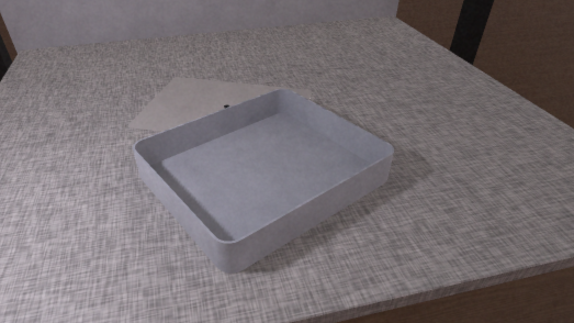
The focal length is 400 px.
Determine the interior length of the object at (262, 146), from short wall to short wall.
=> 14.0 inches.
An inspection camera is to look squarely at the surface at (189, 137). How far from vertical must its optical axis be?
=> 90 deg.
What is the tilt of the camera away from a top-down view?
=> 54 deg.
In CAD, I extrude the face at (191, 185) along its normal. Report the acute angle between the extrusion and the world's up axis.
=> 0 deg.
